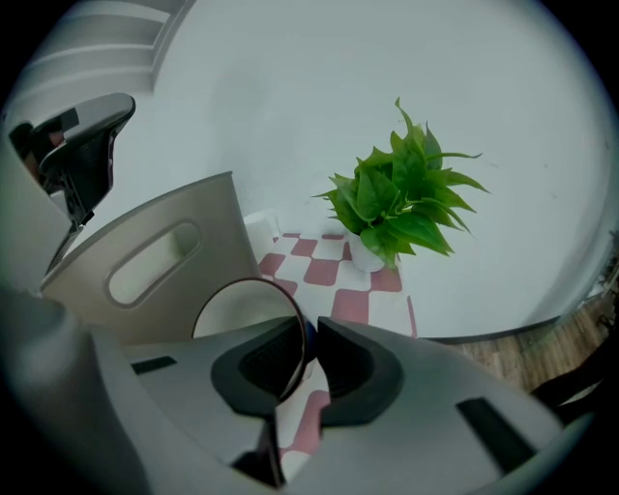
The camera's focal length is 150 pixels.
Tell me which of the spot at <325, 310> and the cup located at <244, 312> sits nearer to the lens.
The cup located at <244, 312>.
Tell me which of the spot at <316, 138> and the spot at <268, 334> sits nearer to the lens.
The spot at <268, 334>.
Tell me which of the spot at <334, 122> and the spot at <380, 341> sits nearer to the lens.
The spot at <380, 341>.
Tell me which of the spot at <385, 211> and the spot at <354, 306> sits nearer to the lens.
The spot at <385, 211>.
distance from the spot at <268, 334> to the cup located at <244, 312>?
7.1 cm.
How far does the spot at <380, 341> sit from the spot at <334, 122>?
41.6 cm.
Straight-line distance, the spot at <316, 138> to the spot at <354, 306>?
39.7 cm.
